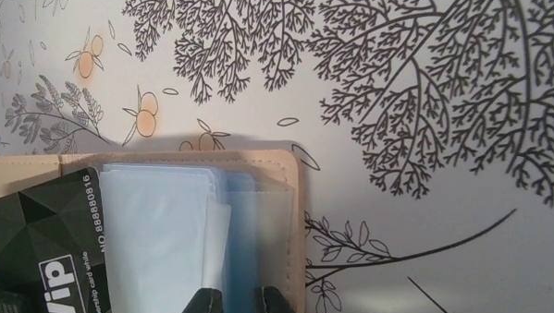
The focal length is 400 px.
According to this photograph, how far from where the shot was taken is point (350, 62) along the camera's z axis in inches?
3.39

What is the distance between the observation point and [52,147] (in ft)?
0.567

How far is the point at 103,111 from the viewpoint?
146mm

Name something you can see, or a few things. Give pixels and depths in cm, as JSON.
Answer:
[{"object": "black card", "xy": [50, 248], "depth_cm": 13.2}]

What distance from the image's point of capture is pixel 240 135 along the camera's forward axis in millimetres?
105

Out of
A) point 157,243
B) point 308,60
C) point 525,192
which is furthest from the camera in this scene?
point 157,243

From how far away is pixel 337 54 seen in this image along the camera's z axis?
8.8 cm

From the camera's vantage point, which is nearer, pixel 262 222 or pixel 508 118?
pixel 508 118

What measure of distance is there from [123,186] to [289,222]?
0.058 m

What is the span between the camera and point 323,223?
91mm

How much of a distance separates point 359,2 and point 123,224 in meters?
0.092

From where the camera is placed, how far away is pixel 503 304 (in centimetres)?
7.1

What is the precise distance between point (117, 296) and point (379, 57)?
0.107 metres

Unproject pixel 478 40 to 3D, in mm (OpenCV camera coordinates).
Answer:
(34, -20, 72)

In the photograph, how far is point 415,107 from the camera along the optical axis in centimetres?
7.9

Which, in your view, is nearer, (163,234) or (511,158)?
(511,158)

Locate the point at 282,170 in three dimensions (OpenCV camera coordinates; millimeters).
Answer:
(1, 3, 96)

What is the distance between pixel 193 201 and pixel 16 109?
155 mm
